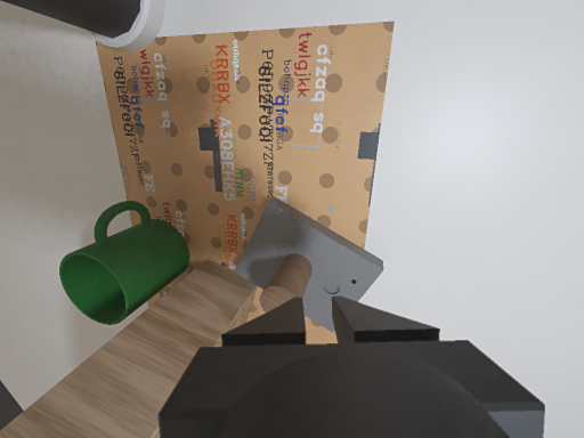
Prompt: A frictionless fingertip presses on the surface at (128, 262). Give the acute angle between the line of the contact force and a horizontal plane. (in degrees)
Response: 0°

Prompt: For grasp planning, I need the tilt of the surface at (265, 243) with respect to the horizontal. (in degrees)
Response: 0°

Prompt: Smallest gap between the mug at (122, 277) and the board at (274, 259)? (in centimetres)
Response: 7 centimeters

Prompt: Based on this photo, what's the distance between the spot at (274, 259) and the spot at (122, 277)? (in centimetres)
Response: 14 centimeters

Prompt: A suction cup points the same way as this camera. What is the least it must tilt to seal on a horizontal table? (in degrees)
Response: 25°

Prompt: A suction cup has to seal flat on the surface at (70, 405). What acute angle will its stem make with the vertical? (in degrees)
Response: 90°

